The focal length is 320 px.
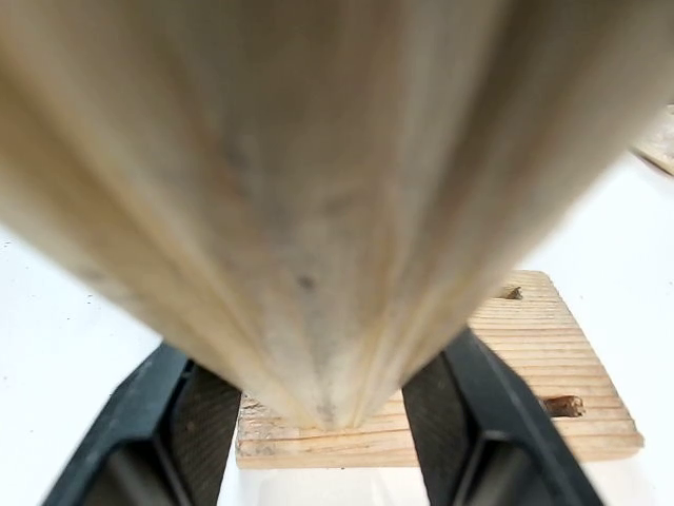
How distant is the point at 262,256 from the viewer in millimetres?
45

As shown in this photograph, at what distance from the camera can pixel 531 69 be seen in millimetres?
35

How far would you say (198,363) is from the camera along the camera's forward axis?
6.7 cm

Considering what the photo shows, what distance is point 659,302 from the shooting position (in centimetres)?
26.6

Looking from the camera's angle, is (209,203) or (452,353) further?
(452,353)

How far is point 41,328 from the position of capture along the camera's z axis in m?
0.21

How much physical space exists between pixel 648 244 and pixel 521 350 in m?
0.29

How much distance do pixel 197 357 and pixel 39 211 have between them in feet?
0.12

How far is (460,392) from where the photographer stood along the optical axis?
0.06 m

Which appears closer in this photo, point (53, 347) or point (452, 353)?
point (452, 353)

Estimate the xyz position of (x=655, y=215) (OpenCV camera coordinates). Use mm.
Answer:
(353, -60, 341)

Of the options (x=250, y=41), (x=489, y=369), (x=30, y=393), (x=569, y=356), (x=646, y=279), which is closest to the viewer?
(x=250, y=41)

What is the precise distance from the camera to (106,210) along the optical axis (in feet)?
0.14

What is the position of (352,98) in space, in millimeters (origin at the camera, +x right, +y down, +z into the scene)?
(3, -19, 35)

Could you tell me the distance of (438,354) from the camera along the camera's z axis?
0.224ft

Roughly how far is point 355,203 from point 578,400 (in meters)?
0.15

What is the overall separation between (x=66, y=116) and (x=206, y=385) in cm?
5.3

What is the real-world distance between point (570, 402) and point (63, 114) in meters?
0.17

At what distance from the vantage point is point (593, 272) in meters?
0.28

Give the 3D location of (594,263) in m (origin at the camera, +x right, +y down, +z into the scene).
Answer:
(0.241, -0.008, 0.289)

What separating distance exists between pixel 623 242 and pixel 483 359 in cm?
35.6

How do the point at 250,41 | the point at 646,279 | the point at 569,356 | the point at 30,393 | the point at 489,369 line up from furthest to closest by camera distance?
the point at 646,279 > the point at 30,393 > the point at 569,356 > the point at 489,369 > the point at 250,41

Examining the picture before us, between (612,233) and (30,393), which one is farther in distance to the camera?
(612,233)
